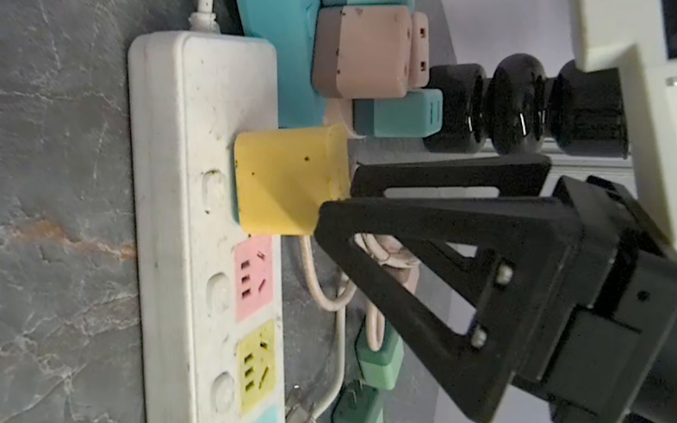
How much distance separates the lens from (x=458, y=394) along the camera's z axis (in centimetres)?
19.4

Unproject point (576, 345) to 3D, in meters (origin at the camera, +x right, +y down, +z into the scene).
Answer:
(0.065, 0.035, 0.189)

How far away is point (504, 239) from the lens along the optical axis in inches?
7.33

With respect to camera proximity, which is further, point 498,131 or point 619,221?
point 498,131

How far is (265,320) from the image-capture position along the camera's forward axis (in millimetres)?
283

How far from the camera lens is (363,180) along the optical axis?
245mm

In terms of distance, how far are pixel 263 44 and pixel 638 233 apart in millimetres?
159

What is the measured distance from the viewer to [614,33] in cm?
20.1

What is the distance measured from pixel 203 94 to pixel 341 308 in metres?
0.255

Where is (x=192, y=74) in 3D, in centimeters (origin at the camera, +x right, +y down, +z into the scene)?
(-5.7, -5.0, 21.5)

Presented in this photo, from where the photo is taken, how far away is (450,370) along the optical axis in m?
0.195

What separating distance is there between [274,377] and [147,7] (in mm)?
177

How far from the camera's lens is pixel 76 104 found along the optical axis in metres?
0.197

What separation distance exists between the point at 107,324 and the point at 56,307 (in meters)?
0.028

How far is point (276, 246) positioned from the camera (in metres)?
0.288

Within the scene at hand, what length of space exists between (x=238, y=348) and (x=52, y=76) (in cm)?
13.7

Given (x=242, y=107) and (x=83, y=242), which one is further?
(x=242, y=107)

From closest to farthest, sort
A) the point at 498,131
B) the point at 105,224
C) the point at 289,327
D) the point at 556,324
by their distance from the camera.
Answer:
the point at 556,324, the point at 105,224, the point at 289,327, the point at 498,131

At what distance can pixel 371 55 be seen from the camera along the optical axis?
11.51 inches

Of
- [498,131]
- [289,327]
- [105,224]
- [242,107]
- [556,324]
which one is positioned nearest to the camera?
[556,324]

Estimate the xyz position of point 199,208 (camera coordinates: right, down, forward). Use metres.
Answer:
(-0.056, -0.001, 0.224)

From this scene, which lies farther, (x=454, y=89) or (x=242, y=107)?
(x=454, y=89)

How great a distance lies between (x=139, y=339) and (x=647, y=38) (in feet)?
0.680
